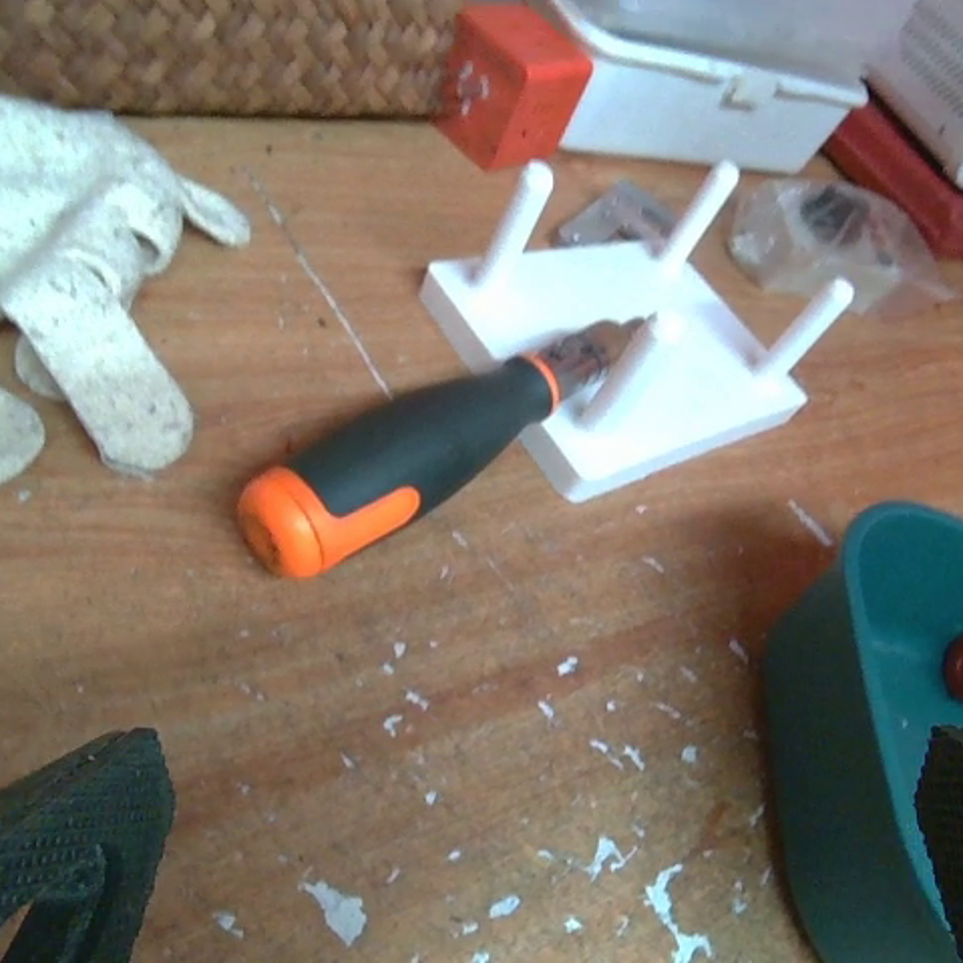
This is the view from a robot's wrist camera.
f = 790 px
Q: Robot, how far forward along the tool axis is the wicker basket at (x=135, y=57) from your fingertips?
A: 273 mm.
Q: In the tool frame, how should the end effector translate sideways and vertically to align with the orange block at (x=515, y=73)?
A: 15 mm left and 91 mm up.
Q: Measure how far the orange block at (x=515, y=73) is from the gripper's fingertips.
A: 373 mm.
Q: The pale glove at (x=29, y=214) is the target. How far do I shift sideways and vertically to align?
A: 164 mm left and 44 mm up.
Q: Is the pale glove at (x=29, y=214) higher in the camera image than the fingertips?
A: Yes.
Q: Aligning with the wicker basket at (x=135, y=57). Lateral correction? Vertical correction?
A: 161 mm left and 94 mm up.
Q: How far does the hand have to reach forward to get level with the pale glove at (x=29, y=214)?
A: 186 mm.
